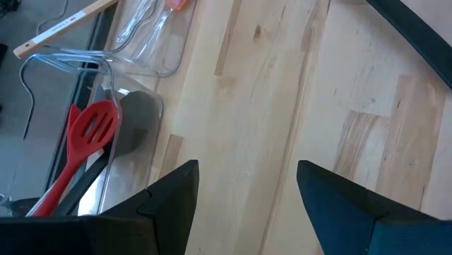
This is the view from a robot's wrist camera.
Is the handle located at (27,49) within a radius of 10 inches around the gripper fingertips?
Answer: No.
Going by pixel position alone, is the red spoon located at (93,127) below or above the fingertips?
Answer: Above.
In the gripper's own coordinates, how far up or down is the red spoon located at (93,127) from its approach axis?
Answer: Down by 1.9 inches.
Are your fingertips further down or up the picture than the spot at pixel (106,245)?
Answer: Up.
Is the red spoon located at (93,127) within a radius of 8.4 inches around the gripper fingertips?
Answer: No.
